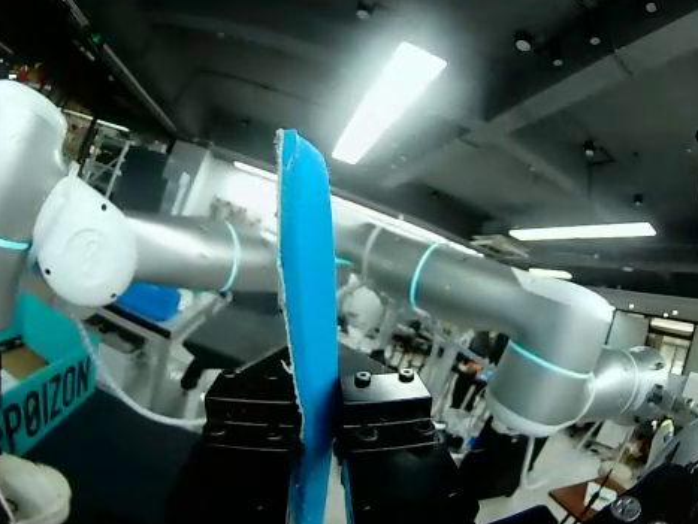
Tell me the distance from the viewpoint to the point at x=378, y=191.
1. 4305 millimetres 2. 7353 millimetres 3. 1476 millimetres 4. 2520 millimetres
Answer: 1.
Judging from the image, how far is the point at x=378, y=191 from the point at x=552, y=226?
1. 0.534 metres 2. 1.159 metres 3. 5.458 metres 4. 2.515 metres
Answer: 4.
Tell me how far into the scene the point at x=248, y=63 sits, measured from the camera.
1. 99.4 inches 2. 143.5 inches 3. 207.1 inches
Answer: 1.
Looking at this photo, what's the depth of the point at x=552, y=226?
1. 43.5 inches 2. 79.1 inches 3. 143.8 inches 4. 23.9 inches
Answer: 3.
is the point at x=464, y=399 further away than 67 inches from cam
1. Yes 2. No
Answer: 1.
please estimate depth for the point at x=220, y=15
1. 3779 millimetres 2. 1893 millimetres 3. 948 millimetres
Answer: 2.
